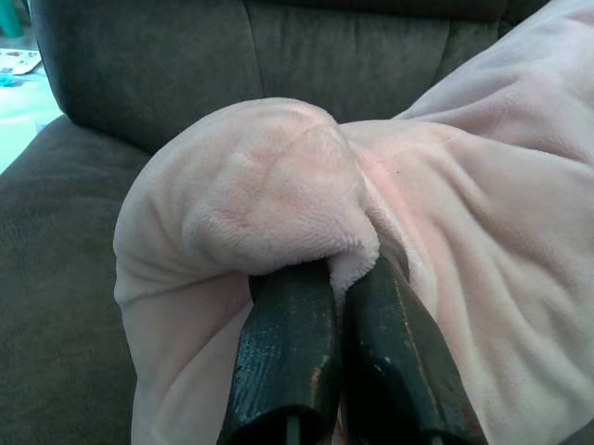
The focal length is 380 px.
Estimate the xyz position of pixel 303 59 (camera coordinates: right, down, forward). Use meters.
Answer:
(0.004, -0.221, 0.527)

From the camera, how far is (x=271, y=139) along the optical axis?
2.97 inches

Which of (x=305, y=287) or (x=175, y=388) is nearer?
(x=305, y=287)

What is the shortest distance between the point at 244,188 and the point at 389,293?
32 mm

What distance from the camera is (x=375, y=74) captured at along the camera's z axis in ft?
1.839

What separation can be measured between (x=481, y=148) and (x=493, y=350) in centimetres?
6.6

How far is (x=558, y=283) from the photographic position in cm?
11.0

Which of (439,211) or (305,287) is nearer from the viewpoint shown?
(305,287)

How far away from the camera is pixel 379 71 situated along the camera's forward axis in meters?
0.561

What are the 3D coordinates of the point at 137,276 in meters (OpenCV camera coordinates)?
(-0.051, 0.019, 0.118)

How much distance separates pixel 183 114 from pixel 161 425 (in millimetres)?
449

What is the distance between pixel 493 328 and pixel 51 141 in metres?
0.552

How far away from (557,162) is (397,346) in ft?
0.325

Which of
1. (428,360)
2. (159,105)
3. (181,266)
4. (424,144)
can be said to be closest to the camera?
(428,360)

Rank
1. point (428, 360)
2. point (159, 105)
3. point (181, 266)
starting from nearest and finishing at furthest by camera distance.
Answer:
point (428, 360)
point (181, 266)
point (159, 105)

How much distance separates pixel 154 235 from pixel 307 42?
1.630 feet

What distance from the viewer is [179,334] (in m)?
0.121

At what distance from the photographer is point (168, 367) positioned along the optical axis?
12.2 centimetres

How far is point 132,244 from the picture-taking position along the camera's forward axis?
105mm

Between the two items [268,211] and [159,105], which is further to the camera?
[159,105]

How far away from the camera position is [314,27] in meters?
0.524

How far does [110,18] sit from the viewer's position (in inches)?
18.11

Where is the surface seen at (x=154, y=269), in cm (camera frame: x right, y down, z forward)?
(-4.4, 1.6, 11.2)
